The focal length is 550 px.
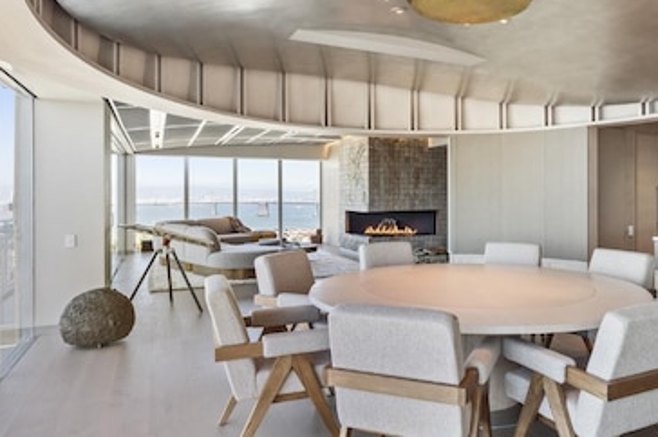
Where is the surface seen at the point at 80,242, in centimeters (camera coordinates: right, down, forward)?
(-229, 22, 570)

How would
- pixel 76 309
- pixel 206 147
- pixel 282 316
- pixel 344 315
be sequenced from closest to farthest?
1. pixel 344 315
2. pixel 282 316
3. pixel 76 309
4. pixel 206 147

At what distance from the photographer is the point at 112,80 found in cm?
410

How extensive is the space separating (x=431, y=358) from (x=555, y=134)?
5.12 m

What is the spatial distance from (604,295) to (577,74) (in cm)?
260

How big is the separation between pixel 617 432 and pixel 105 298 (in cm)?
440

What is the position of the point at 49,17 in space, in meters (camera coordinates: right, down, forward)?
(-1.45, -1.08, 3.20)

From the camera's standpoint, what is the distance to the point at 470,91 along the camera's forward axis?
5.76 metres

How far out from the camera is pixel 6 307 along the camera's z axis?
5.01 meters

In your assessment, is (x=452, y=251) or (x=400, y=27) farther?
(x=452, y=251)

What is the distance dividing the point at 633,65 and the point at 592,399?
329 centimetres

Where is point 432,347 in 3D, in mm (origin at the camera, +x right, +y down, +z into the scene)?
(383, 466, 1979)

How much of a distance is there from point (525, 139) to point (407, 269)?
3389mm

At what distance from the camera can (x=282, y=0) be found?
3.17 metres

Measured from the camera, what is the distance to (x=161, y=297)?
7.63 m

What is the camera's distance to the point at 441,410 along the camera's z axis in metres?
2.03

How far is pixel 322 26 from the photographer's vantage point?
364cm

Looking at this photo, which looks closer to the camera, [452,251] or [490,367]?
[490,367]

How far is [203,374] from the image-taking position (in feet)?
13.9

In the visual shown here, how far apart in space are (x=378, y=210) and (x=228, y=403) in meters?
7.28

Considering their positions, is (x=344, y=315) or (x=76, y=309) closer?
(x=344, y=315)

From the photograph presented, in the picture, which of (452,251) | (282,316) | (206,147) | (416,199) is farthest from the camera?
(206,147)

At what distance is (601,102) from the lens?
573 cm
